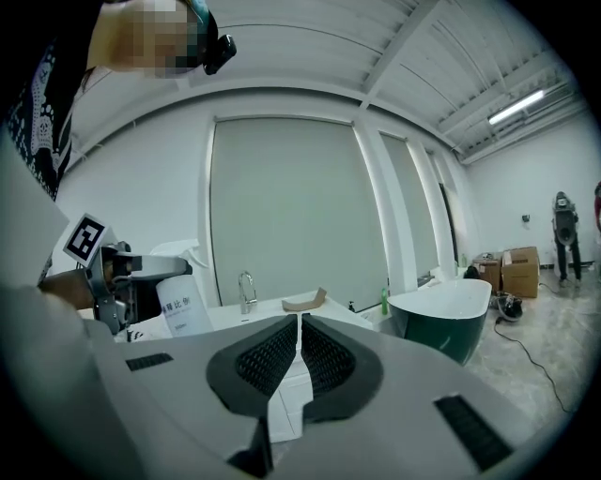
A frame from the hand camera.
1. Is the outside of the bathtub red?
No, it's dark green.
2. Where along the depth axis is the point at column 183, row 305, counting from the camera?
14.4 cm
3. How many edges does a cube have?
A cube has 12 edges.
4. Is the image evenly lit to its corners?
No, the room is bright, but the fisheye lens leaves the corners black.
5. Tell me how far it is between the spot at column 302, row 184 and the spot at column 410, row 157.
174.3 cm
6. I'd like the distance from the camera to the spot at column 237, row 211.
102.3 cm
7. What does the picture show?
A fisheye view past gripper jaws shows a bright white room with a sink tap, a covered window, a freestanding tub and cardboard boxes.
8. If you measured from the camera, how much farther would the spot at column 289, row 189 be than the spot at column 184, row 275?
97.2 cm
